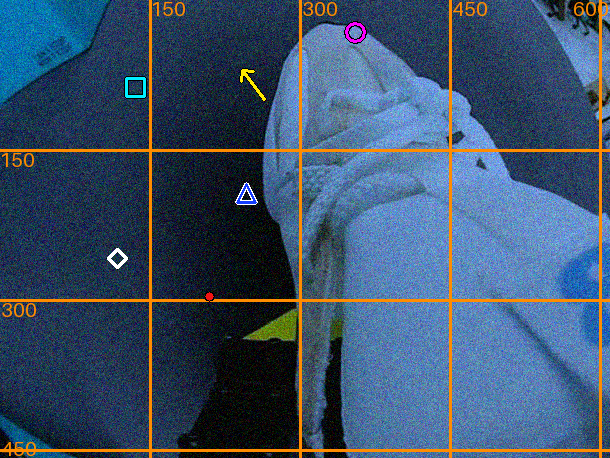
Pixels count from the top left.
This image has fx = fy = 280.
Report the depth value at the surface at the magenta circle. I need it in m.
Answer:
I'd estimate 0.115 meters.
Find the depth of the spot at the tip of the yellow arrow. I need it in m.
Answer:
The camera is 0.176 meters from the spot at the tip of the yellow arrow.
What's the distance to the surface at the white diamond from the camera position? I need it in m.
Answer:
Roughly 0.160 meters.
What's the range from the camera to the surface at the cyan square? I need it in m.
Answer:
I'd estimate 0.170 meters.
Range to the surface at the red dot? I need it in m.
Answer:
0.163 meters.
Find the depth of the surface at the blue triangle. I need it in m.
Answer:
It's 0.170 meters away.
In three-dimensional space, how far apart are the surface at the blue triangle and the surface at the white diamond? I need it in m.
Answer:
I get 0.104 meters.
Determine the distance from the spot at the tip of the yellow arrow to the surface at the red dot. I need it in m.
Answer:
It's about 0.160 meters.
